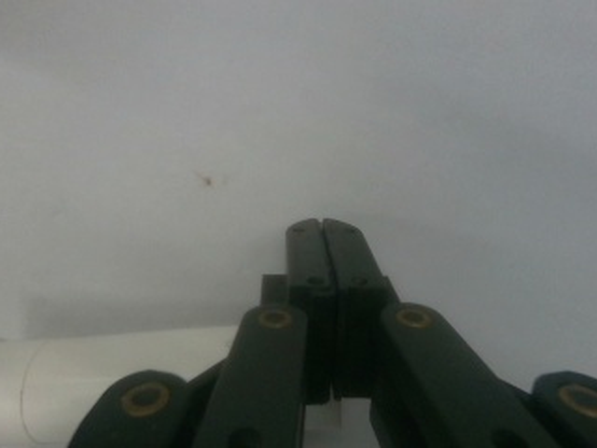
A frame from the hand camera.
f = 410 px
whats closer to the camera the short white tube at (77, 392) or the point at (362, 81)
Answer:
The short white tube at (77, 392)
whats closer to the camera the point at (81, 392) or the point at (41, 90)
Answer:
The point at (81, 392)
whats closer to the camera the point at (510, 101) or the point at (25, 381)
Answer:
The point at (25, 381)
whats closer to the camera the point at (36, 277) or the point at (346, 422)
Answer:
The point at (346, 422)
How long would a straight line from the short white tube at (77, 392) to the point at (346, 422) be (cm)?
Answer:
About 5.9 centimetres
